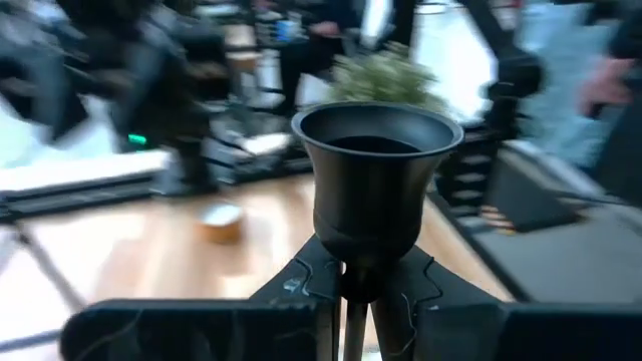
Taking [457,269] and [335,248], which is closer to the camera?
[335,248]

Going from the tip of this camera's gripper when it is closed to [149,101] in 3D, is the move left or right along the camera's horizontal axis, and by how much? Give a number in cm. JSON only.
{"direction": "left", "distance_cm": 14.5}

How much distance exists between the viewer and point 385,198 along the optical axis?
0.070m

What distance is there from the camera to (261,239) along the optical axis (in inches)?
18.49

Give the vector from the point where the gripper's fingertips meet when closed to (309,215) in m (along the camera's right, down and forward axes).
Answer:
(-0.032, 0.031, 0.400)

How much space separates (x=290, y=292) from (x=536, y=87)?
0.751 m

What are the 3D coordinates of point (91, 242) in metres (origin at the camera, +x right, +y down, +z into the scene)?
(-0.343, 0.087, 0.476)

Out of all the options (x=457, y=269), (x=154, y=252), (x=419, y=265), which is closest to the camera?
(x=419, y=265)

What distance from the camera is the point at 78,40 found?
0.853 feet

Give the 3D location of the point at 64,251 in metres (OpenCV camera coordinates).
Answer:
(-0.372, 0.098, 0.461)

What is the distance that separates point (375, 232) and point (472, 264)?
1.293ft

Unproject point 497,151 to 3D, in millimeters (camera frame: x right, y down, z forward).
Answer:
(364, -66, 675)

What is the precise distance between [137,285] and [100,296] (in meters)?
0.042

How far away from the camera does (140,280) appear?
41.3 centimetres

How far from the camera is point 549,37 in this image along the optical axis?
210.8cm

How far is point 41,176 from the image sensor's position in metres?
0.600

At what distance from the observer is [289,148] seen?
58.5 centimetres

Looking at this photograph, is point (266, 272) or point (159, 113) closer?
point (159, 113)

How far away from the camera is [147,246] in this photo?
1.526 ft

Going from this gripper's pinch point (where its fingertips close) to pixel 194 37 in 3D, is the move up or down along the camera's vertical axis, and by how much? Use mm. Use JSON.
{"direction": "up", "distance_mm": 136}

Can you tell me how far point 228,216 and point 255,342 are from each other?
0.443 metres

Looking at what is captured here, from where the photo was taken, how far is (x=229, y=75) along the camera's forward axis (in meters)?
0.284

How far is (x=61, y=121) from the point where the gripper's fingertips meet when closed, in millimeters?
239

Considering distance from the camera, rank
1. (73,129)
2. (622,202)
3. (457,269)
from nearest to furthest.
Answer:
(73,129) < (457,269) < (622,202)

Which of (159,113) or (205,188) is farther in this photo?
(205,188)

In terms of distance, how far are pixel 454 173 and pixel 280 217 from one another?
0.386 m

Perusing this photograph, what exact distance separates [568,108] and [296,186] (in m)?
2.233
